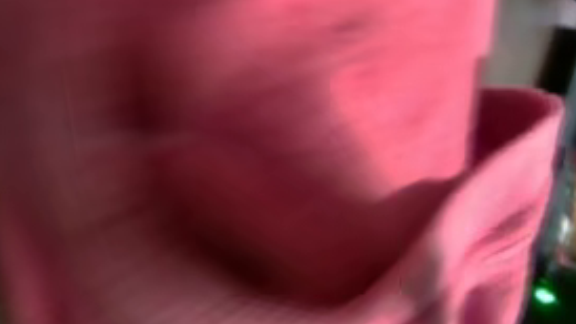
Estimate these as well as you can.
Operator: Tell me how far into the scene the spot at (314, 297) sits, measured from the camera. Roughly is fine.
Robot: I'd say 89 millimeters.
Operator: Verify: the spot at (9, 285) has smaller depth from the camera than the spot at (291, 118).
Robot: no
Operator: Can you tell how far the spot at (291, 55) is from the camera? Roughly is fine.
Robot: Roughly 81 millimeters from the viewpoint.
Operator: How far away does the spot at (339, 135) sit from the point where this was shot? Roughly is fine.
Robot: Somewhere near 86 millimeters.
Operator: Please determine how far apart the spot at (9, 285) and the spot at (352, 280) are. Roughly is fine.
Robot: About 59 millimeters, straight-line.
Operator: distance camera the spot at (150, 120)
Roughly is fine.
Robot: That's 79 millimeters.
Operator: Give me the range from the camera to the spot at (352, 280). Roughly is fine.
Robot: About 90 millimeters from the camera.
